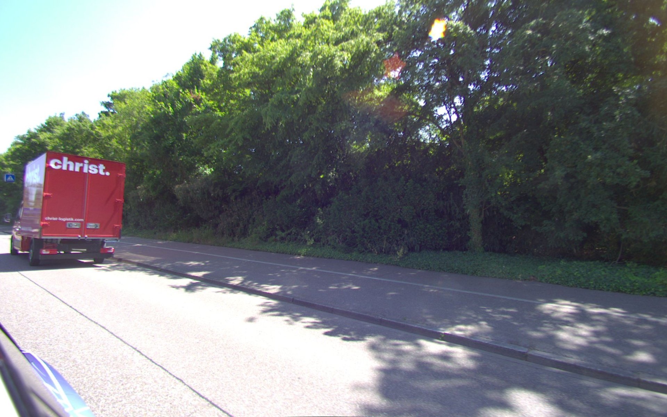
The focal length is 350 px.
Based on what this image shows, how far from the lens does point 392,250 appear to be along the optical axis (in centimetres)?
1074

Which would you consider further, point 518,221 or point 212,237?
point 212,237

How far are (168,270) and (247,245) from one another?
4984 millimetres

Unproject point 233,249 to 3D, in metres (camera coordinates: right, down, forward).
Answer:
(-4.36, 1.89, 15.91)

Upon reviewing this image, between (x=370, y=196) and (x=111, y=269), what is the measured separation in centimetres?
917

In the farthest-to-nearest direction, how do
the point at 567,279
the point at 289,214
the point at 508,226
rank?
the point at 289,214, the point at 508,226, the point at 567,279

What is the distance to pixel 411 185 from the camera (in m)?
12.1

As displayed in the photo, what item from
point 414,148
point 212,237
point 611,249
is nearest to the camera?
point 611,249

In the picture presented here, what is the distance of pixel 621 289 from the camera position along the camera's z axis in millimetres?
6709

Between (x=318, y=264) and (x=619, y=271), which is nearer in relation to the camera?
(x=619, y=271)

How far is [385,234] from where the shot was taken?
36.6 ft

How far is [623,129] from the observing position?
734cm

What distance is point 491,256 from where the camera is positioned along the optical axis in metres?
10.3

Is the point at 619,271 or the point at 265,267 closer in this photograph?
the point at 619,271

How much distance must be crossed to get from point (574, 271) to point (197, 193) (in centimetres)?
1633

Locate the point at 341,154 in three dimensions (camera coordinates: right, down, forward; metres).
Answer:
(0.56, -2.19, 14.78)

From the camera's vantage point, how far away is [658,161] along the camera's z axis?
7.10 metres

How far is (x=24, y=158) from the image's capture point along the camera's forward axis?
39.4 meters

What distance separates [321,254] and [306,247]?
31.1 inches

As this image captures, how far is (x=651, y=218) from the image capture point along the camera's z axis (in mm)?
7285

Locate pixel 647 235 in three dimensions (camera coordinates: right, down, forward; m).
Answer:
(6.66, 0.56, 7.24)

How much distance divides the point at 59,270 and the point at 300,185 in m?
8.71

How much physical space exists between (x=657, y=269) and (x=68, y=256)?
604 inches
